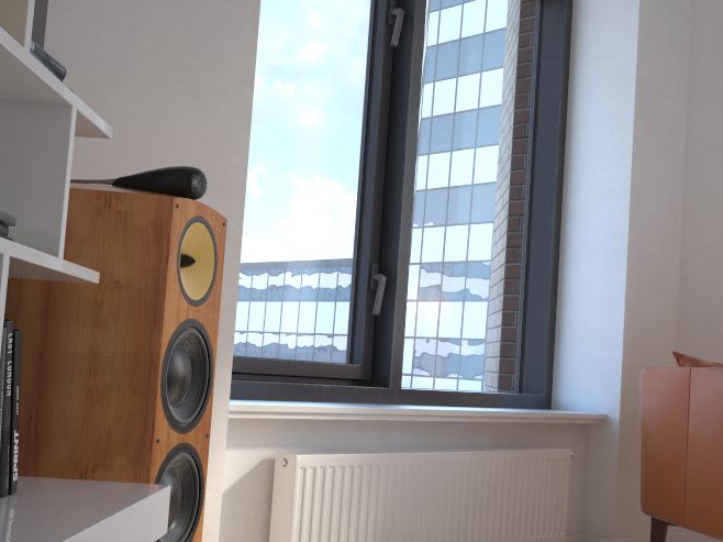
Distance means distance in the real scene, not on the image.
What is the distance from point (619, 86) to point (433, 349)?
1.39 m

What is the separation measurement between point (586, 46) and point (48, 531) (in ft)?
11.9

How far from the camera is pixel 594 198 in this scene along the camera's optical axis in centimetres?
414

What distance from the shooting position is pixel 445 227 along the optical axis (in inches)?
154

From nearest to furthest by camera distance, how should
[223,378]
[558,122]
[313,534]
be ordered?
[223,378] < [313,534] < [558,122]

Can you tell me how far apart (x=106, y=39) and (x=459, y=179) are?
190cm

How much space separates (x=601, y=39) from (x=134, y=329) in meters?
3.05

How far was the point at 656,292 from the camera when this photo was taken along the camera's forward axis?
13.6 feet

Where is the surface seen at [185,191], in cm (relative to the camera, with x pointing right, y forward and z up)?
(-34, 190, 15)

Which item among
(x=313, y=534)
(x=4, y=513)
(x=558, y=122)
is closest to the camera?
(x=4, y=513)

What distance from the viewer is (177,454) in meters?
1.85

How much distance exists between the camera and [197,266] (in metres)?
1.95

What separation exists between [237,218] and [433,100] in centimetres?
149

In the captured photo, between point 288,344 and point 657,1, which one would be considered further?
point 657,1

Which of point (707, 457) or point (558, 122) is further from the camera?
point (558, 122)

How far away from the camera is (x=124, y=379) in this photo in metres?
1.77

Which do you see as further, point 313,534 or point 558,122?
point 558,122

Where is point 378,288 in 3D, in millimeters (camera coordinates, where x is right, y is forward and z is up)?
(62, 3497, -64)

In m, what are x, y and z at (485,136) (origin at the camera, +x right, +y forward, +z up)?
(0.52, 4.10, 0.56)

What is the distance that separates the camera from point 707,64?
4.39 metres

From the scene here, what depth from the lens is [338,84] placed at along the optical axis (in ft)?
11.6

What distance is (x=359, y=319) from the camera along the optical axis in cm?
354

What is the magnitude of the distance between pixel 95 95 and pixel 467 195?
1970 millimetres
